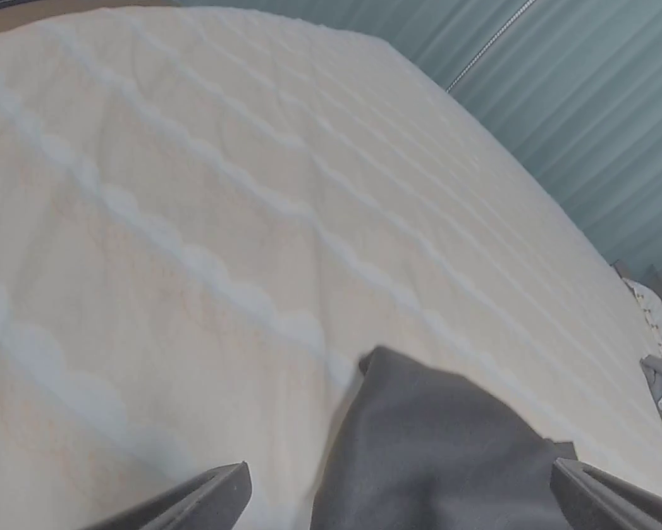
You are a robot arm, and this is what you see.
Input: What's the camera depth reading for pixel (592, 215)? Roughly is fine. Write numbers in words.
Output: one hundred thirty-three centimetres
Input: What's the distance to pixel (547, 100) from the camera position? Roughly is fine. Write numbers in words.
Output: one hundred seventeen centimetres
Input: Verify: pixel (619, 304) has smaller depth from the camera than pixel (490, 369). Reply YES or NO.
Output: NO
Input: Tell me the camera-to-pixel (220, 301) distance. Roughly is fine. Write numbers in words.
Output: fifteen centimetres
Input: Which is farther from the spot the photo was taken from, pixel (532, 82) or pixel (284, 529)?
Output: pixel (532, 82)
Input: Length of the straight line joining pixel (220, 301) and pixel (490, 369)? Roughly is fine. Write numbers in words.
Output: nineteen centimetres
